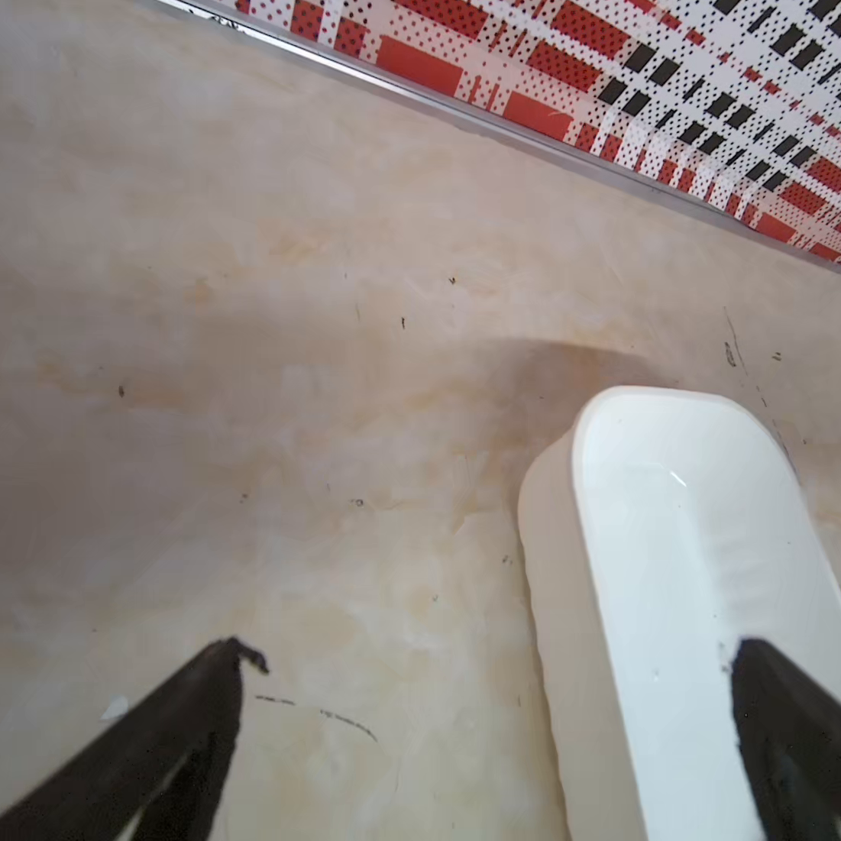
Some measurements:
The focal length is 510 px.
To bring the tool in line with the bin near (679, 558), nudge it right.
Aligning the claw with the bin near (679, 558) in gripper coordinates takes 0.119 metres to the right and 0.138 metres down.
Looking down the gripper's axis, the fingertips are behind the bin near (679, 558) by 0.163 metres.
